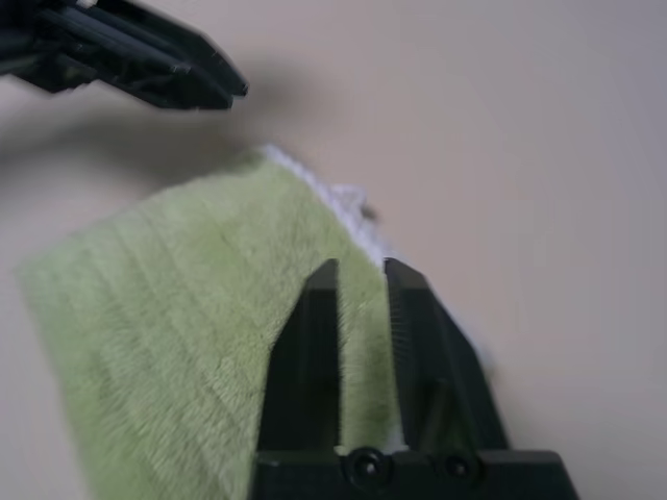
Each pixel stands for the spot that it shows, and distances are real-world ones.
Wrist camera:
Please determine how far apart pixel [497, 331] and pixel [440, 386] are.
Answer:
Roughly 10.4cm
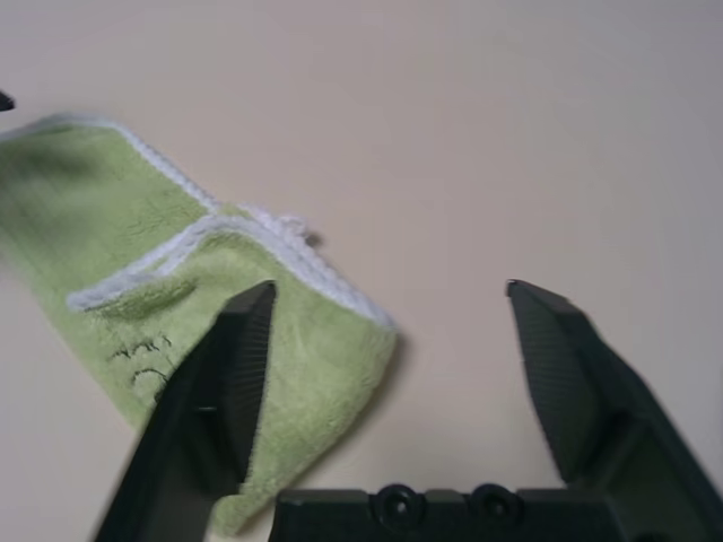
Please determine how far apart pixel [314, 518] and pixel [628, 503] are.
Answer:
Roughly 5.7cm
